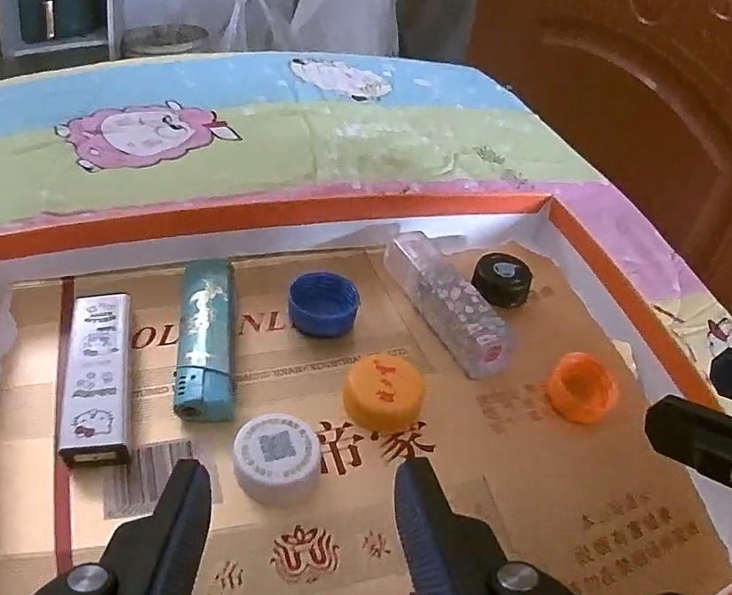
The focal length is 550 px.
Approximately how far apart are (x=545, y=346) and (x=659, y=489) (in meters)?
0.09

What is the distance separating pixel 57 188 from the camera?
0.29m

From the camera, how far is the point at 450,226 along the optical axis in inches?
11.30

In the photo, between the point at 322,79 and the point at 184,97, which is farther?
the point at 322,79

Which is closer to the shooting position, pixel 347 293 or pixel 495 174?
pixel 347 293

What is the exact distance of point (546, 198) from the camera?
11.77 inches

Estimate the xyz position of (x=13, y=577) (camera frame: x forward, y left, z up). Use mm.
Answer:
(129, 110, -88)

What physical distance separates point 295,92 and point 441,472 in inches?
13.65

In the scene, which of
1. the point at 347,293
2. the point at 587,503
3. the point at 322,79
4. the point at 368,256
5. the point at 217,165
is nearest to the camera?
the point at 587,503

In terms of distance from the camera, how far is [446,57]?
1440 millimetres

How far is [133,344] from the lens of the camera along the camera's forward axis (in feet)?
0.69

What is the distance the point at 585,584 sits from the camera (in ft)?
0.54

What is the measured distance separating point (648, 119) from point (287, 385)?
65.3 cm

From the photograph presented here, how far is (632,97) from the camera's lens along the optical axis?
651 mm

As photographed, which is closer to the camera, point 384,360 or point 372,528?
point 372,528

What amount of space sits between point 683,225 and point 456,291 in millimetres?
531

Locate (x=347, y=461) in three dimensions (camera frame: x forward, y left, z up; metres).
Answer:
(0.186, 0.006, -0.057)

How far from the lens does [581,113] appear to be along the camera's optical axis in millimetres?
753

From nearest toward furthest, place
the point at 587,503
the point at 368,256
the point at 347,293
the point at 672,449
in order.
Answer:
the point at 672,449 → the point at 587,503 → the point at 347,293 → the point at 368,256

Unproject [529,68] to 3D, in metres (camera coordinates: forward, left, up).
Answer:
(0.844, -0.283, 0.389)

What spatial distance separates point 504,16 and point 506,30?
31 mm

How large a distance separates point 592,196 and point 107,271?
1.122 ft

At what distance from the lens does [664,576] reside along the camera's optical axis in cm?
17.1
